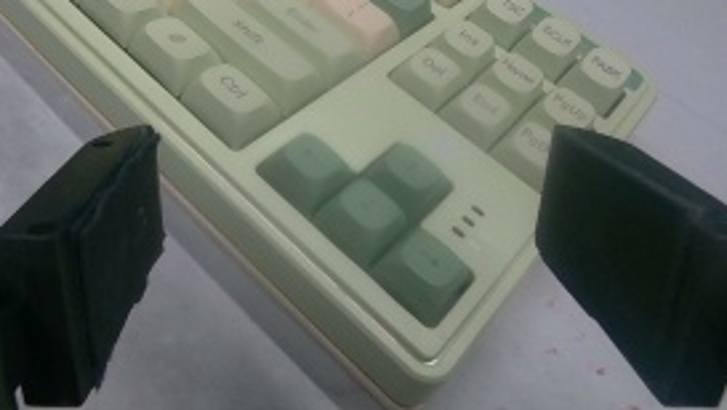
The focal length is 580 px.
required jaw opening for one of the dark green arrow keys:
1.6 cm.
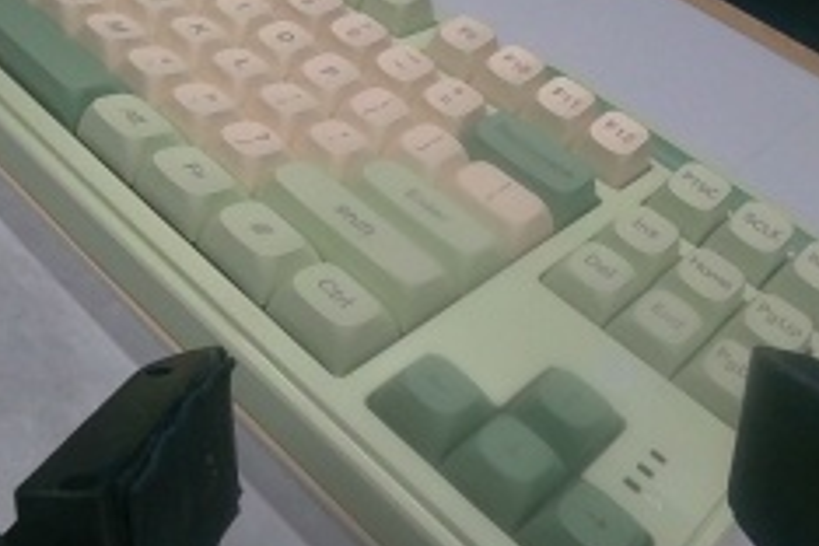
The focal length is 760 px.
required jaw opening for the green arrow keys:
1.6 cm.
